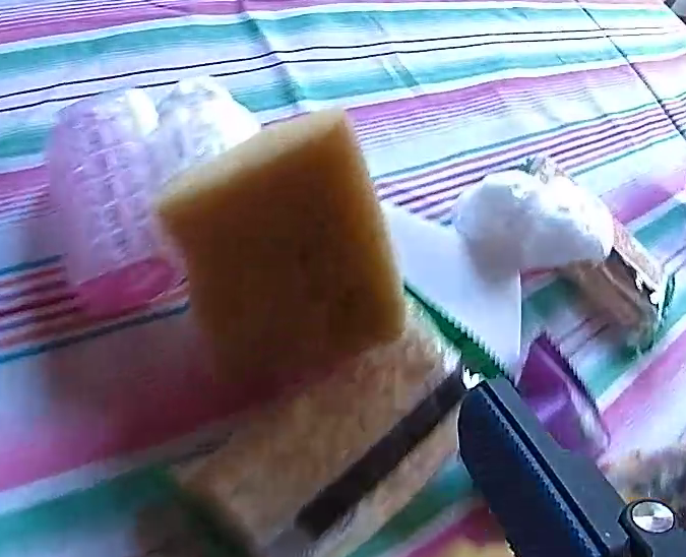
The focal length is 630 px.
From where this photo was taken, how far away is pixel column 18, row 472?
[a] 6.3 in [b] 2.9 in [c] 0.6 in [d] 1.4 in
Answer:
[a]
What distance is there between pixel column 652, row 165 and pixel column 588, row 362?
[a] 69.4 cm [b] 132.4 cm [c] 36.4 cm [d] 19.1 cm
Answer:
[d]
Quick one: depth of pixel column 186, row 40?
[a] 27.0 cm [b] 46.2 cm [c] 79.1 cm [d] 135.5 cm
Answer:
[a]
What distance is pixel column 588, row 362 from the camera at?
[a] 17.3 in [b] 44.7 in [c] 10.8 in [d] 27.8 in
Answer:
[c]
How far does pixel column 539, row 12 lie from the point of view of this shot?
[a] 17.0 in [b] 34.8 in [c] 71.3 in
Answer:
[a]
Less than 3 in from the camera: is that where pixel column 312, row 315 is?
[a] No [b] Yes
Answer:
[a]
